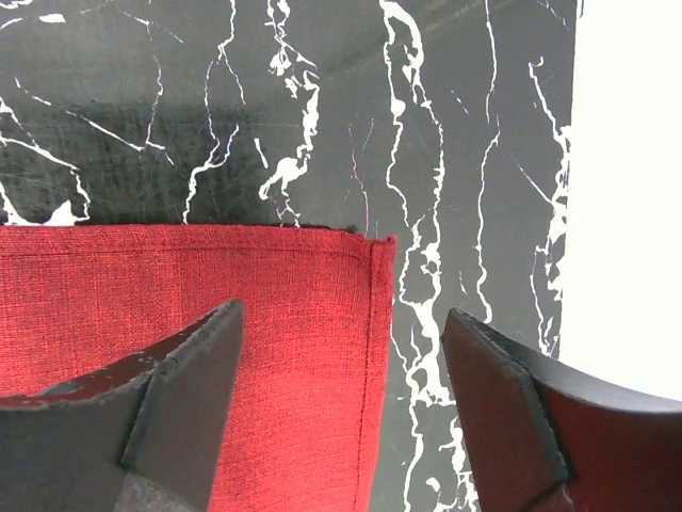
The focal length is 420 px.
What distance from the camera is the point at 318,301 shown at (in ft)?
0.587

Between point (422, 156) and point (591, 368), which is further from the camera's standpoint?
point (591, 368)

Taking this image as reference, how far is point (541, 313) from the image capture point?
0.246m

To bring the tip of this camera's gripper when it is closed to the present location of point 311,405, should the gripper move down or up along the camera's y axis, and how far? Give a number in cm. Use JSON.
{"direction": "down", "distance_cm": 4.6}

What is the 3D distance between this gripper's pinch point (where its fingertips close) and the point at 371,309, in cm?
4.4

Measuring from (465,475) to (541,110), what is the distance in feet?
0.688

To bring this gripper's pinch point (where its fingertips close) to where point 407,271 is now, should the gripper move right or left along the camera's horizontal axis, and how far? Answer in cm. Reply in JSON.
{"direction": "right", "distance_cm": 3.1}

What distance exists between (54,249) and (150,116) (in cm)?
5.4

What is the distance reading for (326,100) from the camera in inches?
6.59

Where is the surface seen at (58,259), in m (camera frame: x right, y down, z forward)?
(-0.094, 0.000, 0.135)

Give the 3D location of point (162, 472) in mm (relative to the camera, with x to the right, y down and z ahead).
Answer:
(-37, 43, 84)

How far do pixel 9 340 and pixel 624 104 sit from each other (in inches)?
12.21

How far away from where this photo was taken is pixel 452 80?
0.624 ft

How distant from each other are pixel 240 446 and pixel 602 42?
0.276 meters

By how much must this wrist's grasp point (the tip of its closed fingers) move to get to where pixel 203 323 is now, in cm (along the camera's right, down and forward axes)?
(-4.0, -0.1, -2.7)

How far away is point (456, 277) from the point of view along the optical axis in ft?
0.699

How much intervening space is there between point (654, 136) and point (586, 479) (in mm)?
235

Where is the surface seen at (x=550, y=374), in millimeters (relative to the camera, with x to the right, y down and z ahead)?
(41, 23, 83)

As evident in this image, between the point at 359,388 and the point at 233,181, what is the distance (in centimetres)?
11.0

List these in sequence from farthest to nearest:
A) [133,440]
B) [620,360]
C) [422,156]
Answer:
1. [620,360]
2. [422,156]
3. [133,440]

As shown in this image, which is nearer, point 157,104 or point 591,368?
point 157,104

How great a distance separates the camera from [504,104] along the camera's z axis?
0.205 meters

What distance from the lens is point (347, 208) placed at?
0.591 feet

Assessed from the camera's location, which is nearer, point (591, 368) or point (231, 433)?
point (231, 433)

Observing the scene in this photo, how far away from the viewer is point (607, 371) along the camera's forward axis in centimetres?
27.3

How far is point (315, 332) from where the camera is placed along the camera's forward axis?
0.181 m

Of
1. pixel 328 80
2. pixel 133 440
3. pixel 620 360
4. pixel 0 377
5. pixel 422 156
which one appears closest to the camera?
pixel 133 440
